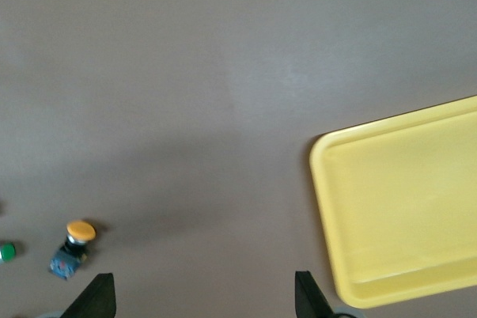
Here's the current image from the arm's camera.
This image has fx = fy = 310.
Estimate how far the yellow tray located at (395, 179) sits to the left or right of the gripper tips. Use a full sentence.

Centering the tool tip on the yellow tray located at (395, 179) calls for a sideways translation of 0.260 m right.

How far is it, along the gripper's heading, from the fingertips to the yellow tray located at (395, 179)? Use a full sentence.

Counting only the direction the gripper points, the yellow tray located at (395, 179) is ahead of the jaw tips by 0.279 m.

